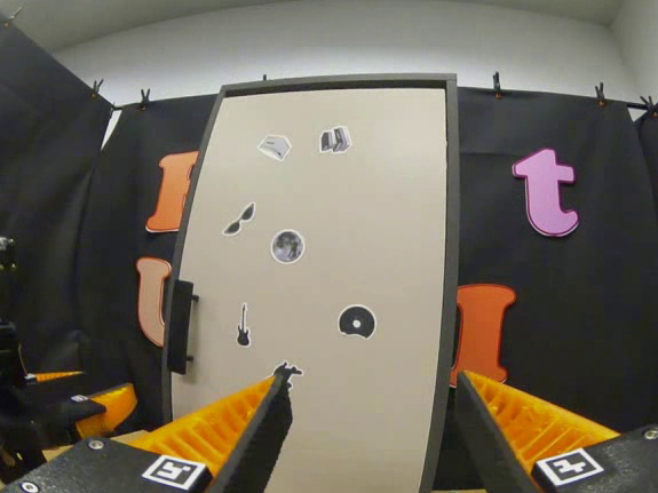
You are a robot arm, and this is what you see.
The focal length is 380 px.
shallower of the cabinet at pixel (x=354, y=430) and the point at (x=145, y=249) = cabinet at pixel (x=354, y=430)
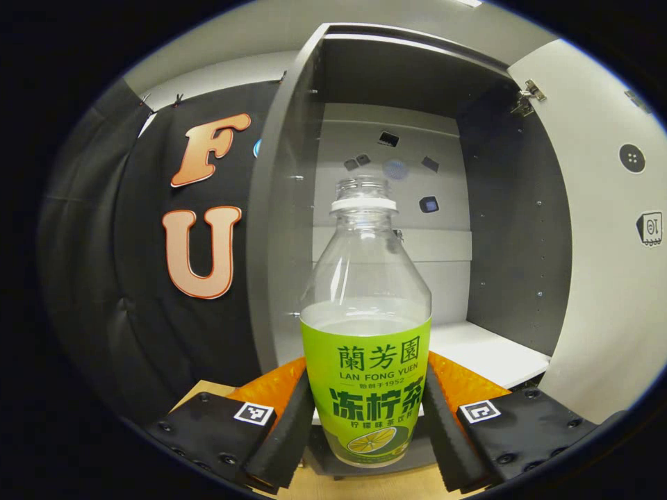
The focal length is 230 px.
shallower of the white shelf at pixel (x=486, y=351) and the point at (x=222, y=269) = white shelf at pixel (x=486, y=351)
